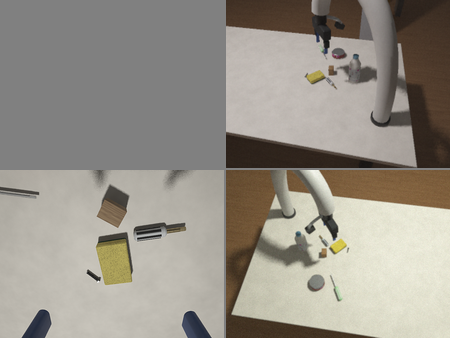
**Question:** Could you check which is nearer to the camera, the block at x=112, y=212 or the sponge at x=114, y=261?
**Answer:** the block

**Question:** Estimate the depth separation of the bolt at x=93, y=277 relative to the screwdriver at x=155, y=232.
**Answer:** 6.0cm

**Question:** Of the spot at x=194, y=289 and the spot at x=183, y=318, which has the smaller depth?
**Answer:** the spot at x=183, y=318

**Question:** Checking: how far is the spot at x=194, y=248 from my camera right now?
**Answer:** 29.5cm

**Question:** Let me know the depth of the spot at x=49, y=226.
**Answer:** 29.7cm

**Question:** i need the depth for the spot at x=72, y=301
**Answer:** 36.9cm

**Question:** What's the as-the-crow-flies distance from the sponge at x=114, y=261 to the screwdriver at x=155, y=232?
**Answer:** 9.0cm

**Question:** Depth of the spot at x=176, y=227 from the viewer?
**Answer:** 28.2cm

